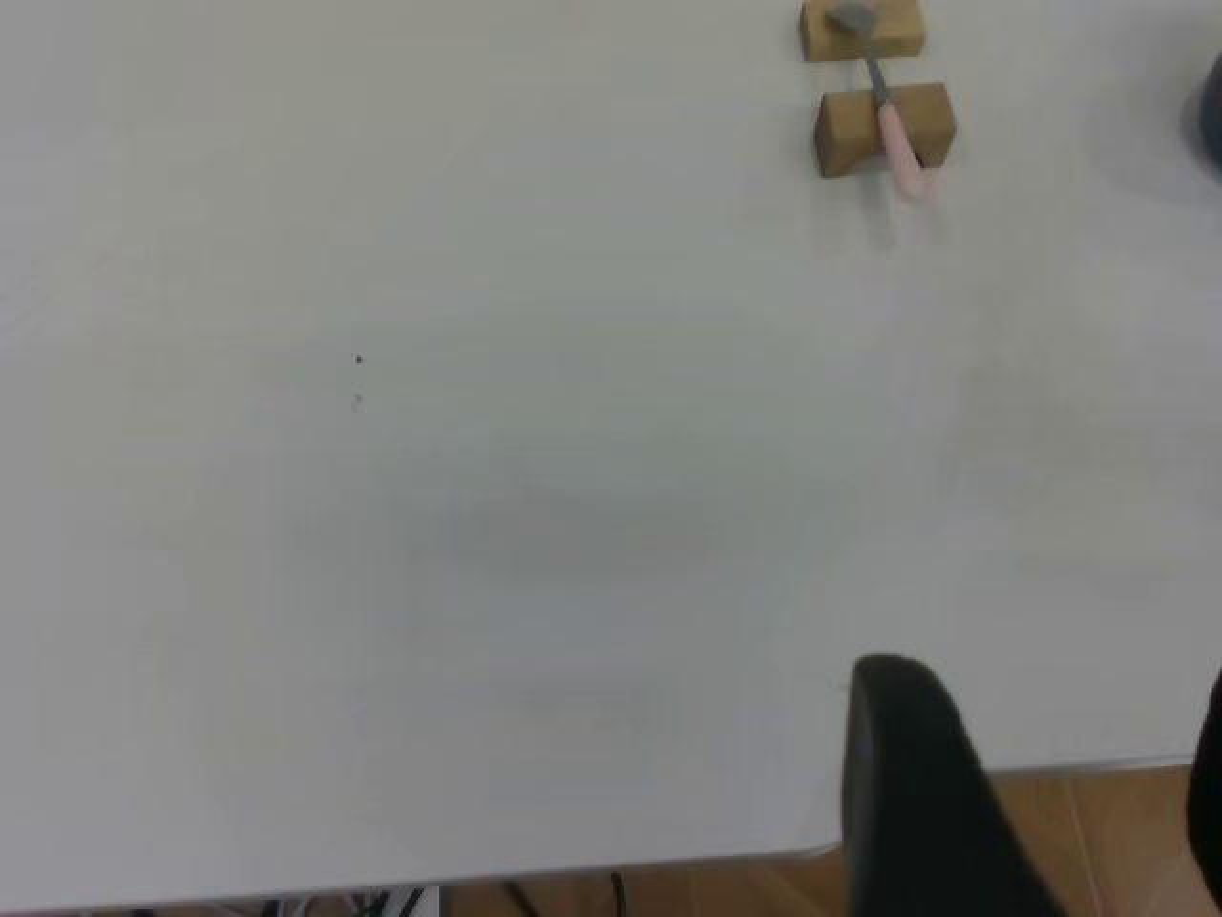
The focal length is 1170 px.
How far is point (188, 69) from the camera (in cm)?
62.0
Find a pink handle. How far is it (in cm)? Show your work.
Location: (909, 176)
Opposite edges: (880, 107), (918, 197)
Size in the image = sqrt((918 - 880)^2 + (197 - 107)^2) = 98 px
Real size: about 4.9 cm
Distance from the camera = focal length * real size / size in the image = 1170 * 4.9 / 98 = 58.5 cm
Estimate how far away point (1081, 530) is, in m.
0.503
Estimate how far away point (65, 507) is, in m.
0.514
